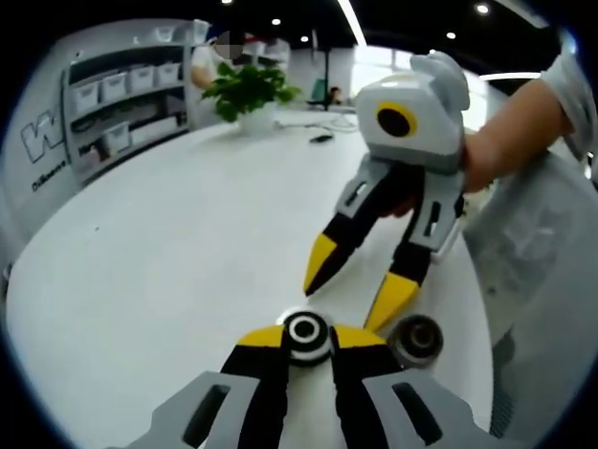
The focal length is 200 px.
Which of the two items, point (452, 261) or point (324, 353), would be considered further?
point (452, 261)

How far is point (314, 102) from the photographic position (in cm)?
171.9

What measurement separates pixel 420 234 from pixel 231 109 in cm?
74.2

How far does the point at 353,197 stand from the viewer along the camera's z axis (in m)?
0.15

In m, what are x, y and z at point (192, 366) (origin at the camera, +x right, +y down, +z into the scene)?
(-0.078, 0.101, 0.106)

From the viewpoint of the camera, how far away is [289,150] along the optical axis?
19.99 inches

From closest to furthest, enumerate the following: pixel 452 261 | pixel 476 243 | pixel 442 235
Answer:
pixel 442 235 < pixel 452 261 < pixel 476 243

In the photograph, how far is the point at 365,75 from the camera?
3780 mm

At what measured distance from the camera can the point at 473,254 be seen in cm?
21.6

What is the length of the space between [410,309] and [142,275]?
0.894 feet

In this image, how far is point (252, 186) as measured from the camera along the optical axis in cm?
33.1

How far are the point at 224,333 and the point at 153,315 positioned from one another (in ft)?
0.24

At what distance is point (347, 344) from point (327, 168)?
1.168 feet

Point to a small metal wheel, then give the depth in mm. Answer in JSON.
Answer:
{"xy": [307, 331], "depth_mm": 117}

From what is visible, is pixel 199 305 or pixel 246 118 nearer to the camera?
pixel 199 305

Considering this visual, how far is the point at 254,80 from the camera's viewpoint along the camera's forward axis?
56.7cm

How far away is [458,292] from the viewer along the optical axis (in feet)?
0.49

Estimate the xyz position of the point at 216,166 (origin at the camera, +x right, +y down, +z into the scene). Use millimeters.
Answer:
(-191, -136, 432)
